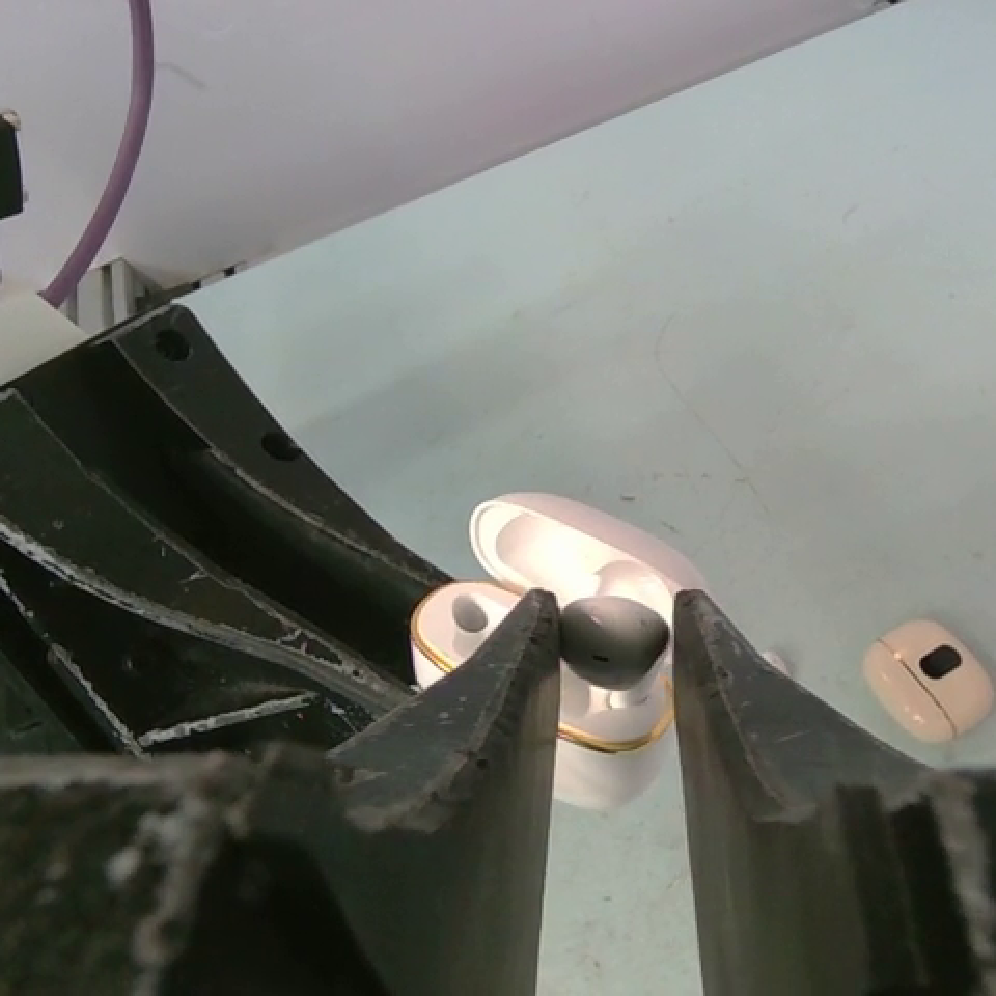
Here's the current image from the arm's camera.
What's the lateral misalignment of the white charging case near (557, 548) relative to the jaws? (Unit: inches)
left: 0.4

What is the depth value of the seated earbud near (613, 631)? (Unit: inches) Leave out the unit.
5.6

how far away is the white charging case from the camera in this shot
(Unit: inches) Leave out the unit.
6.8

